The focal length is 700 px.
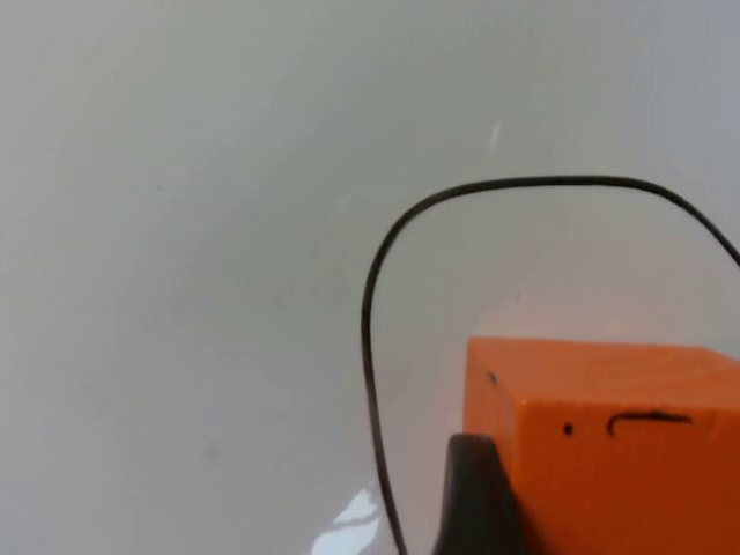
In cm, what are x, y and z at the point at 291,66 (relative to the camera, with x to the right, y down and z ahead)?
(-1.6, -4.7, 14.3)

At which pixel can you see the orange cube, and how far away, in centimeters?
(613, 452), 9.8 centimeters

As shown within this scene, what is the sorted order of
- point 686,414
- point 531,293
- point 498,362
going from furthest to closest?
point 531,293
point 498,362
point 686,414

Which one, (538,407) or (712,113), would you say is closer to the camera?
(538,407)

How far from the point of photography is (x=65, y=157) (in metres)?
0.145

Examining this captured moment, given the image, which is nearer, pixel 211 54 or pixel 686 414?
pixel 686 414

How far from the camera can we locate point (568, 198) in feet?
0.478

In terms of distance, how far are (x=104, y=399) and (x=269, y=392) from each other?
0.114ft

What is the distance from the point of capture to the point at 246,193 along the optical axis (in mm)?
146

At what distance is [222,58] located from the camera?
0.143 m

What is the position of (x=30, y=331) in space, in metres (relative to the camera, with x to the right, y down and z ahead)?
(-0.070, 0.007, 0.148)

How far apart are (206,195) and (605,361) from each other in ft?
0.279

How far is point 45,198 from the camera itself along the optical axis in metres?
0.146

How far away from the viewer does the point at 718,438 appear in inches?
3.87

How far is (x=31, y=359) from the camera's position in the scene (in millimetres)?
149

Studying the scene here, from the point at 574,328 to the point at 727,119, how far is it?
52mm

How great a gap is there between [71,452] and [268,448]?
0.042 metres

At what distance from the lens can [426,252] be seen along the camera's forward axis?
14.6 cm
